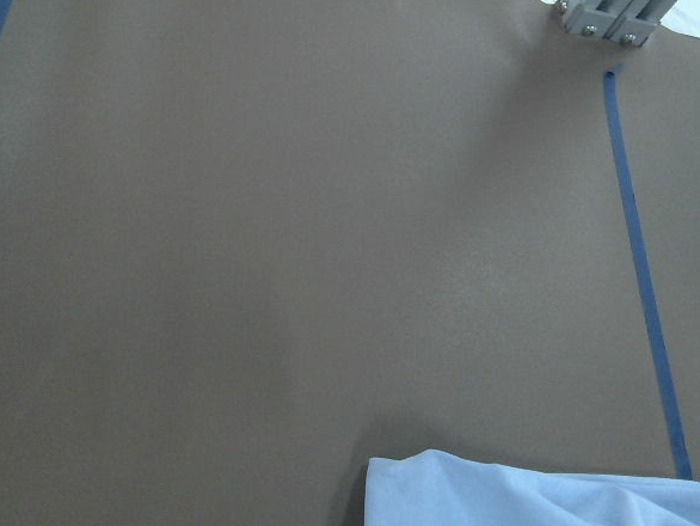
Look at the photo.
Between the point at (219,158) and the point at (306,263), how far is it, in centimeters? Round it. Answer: 8 cm
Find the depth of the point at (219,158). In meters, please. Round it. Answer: 0.32 m
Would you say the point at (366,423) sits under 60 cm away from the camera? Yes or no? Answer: yes
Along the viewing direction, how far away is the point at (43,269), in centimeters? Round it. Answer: 27 cm
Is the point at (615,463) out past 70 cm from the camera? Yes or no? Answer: no
